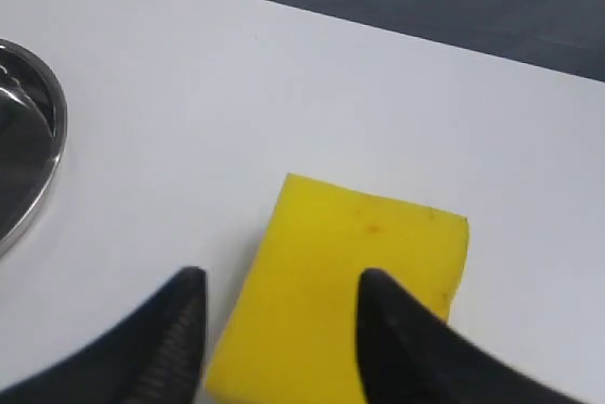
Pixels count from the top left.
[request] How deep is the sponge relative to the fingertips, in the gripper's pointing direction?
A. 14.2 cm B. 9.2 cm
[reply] B
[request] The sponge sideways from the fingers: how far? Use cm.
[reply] 0.3 cm right
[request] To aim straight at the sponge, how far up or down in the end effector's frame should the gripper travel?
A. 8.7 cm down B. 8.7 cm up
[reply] A
